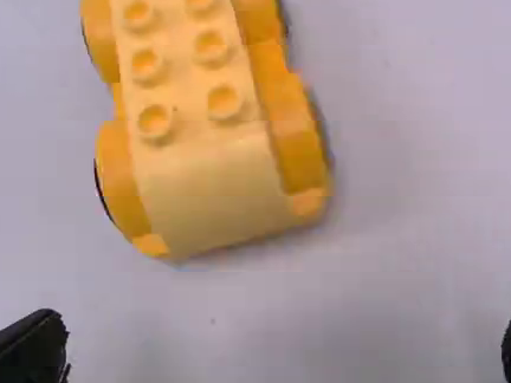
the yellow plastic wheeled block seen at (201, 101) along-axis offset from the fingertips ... 2.8 centimeters
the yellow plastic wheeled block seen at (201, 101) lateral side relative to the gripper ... left
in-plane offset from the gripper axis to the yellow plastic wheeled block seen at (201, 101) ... 1.9 centimeters left / 4.0 centimeters up
